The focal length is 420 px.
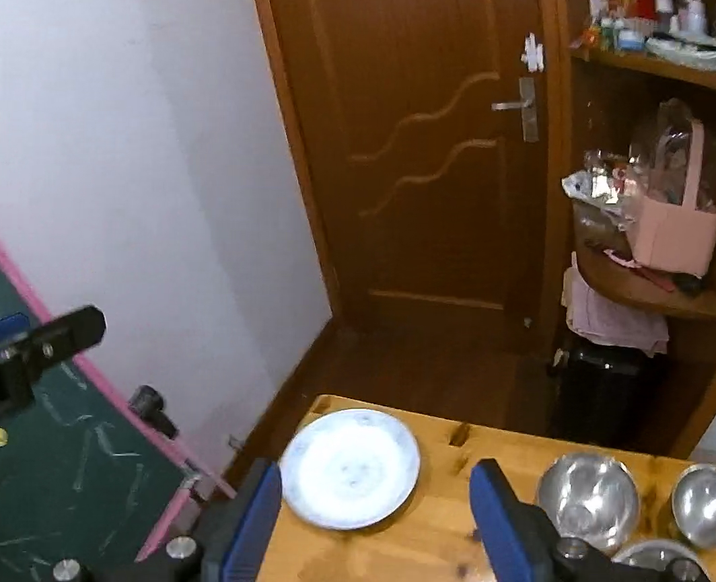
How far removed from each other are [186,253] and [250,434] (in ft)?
2.202

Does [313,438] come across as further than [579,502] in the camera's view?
Yes

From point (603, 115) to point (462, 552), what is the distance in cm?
112.0

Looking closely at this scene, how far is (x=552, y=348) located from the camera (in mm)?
1430

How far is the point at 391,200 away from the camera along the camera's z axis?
4.617ft

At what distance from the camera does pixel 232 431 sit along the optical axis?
125.5 cm

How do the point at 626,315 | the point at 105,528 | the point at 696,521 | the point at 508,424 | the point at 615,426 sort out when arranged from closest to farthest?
the point at 696,521 < the point at 105,528 < the point at 626,315 < the point at 615,426 < the point at 508,424

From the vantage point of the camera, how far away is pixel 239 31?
1.083 m

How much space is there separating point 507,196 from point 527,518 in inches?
50.26

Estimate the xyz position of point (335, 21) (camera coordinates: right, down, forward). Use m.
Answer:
(-0.078, -0.862, 1.098)

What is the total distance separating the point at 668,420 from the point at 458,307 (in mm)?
909

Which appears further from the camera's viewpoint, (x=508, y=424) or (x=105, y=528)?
(x=508, y=424)

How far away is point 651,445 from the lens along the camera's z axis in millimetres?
813

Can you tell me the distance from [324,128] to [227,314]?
2.307 ft

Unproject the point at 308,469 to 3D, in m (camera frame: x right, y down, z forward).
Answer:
(-0.067, 0.233, 0.503)

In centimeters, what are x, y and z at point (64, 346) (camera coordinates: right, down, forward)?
(-12.1, 1.7, 13.7)

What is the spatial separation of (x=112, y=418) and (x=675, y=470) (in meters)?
0.871

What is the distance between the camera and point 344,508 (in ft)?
1.461

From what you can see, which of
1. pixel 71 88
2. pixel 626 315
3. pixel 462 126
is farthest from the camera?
pixel 462 126

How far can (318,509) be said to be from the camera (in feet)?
1.465

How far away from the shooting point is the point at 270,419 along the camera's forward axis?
4.657ft

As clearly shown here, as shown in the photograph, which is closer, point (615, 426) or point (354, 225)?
point (615, 426)

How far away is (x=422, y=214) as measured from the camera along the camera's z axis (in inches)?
54.79
